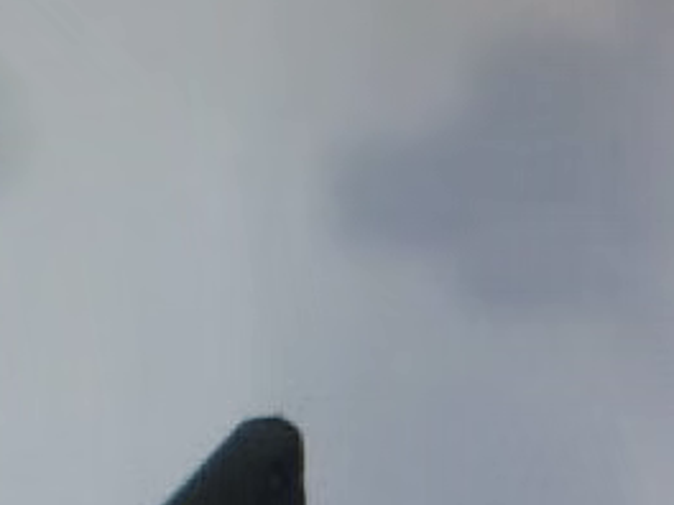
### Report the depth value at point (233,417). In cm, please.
28.8 cm

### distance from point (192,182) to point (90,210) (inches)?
0.9 in

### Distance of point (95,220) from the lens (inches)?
11.3 in

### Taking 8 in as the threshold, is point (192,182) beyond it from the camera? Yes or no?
yes

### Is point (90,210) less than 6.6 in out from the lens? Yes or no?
no

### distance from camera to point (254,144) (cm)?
29.4 cm

